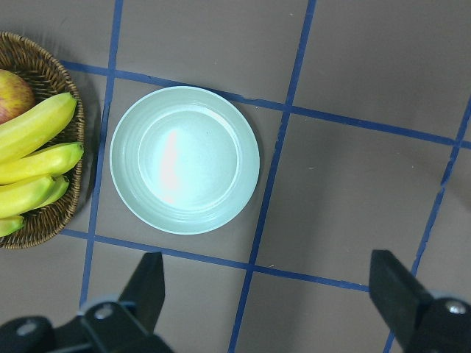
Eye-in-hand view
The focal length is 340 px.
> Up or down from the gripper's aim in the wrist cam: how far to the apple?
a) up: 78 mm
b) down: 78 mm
a)
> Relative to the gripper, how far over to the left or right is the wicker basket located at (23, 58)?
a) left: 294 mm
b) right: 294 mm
a)
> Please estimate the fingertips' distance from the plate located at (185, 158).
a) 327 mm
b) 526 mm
a)
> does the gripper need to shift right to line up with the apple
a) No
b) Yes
a)
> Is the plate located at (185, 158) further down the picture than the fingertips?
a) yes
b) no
b)
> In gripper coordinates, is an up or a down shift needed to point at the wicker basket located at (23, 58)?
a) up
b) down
a)
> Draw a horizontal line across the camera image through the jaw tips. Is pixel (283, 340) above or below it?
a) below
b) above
a)
